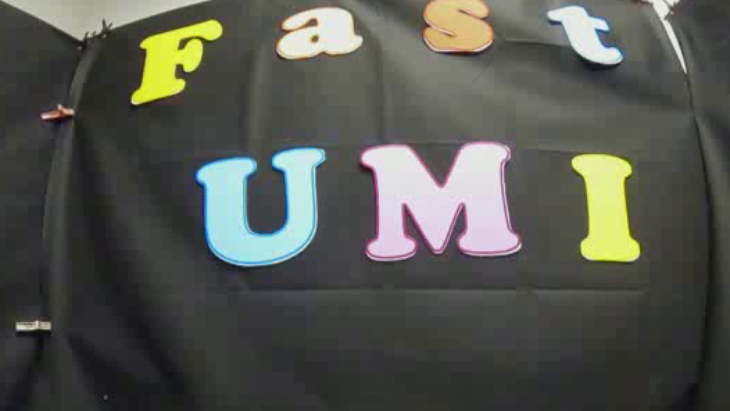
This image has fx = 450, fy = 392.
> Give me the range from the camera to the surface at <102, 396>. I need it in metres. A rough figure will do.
0.91
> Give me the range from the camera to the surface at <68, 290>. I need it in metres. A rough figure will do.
1.01
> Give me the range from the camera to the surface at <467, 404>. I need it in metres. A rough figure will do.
0.83
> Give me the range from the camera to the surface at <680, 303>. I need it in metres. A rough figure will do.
0.88
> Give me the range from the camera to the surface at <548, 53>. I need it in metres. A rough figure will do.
1.20
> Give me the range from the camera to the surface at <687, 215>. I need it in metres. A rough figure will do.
0.96
